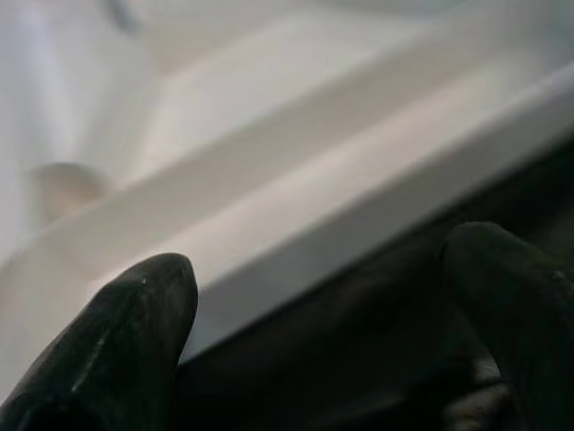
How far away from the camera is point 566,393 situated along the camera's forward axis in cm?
6.1

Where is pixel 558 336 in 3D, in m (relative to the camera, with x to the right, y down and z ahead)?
(0.039, 0.018, 0.062)

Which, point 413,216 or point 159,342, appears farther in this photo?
point 413,216

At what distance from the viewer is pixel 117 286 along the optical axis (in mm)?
76

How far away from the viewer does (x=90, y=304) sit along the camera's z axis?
0.238 ft

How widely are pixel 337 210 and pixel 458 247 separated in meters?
0.04

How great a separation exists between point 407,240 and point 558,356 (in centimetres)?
6.9

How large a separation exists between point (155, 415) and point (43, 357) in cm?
2.0

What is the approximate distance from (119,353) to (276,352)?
6.3 cm

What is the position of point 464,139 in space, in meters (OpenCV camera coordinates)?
(0.050, -0.022, 0.121)

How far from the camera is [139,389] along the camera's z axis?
6.8 centimetres

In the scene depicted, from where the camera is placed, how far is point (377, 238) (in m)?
0.13

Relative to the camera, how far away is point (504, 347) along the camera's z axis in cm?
7.4

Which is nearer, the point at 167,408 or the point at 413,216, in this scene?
the point at 167,408

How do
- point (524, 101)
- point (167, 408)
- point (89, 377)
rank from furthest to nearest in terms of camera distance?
point (524, 101)
point (167, 408)
point (89, 377)

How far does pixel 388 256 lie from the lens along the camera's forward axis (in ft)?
0.42

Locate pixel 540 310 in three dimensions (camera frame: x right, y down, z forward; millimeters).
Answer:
(39, 15, 67)

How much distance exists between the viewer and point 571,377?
0.06 m

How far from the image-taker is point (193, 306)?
3.78 inches

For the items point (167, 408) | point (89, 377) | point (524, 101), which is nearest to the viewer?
point (89, 377)

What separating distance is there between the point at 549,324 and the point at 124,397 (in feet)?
0.21
